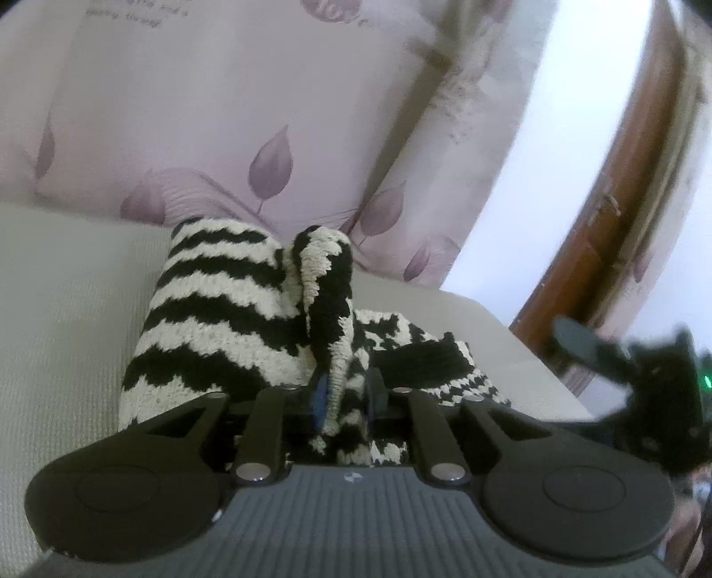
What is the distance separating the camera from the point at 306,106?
1.136ft

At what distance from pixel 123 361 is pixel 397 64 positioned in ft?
1.431

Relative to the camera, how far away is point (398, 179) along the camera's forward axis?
0.422m

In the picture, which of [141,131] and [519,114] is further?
[519,114]

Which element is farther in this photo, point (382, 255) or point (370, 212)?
point (382, 255)

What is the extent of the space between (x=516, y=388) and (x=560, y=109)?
0.585 meters

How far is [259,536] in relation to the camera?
0.135ft

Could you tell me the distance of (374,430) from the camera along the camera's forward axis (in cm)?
9.2

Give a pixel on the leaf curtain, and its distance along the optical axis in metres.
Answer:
[267,111], 0.330 metres

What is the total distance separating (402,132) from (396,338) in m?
0.278

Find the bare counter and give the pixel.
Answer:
(67, 320)

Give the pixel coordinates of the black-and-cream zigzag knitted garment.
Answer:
[214,311]

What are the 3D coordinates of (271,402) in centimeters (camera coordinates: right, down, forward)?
(-2.2, 3.0, 8.7)

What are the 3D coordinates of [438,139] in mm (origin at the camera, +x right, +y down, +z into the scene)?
(114, -201, 386)

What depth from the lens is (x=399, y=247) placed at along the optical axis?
0.517 meters

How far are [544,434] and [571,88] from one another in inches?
30.91

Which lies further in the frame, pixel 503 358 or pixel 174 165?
pixel 503 358

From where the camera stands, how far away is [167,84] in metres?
0.244

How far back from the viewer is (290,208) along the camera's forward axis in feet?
1.391

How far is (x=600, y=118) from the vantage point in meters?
0.588
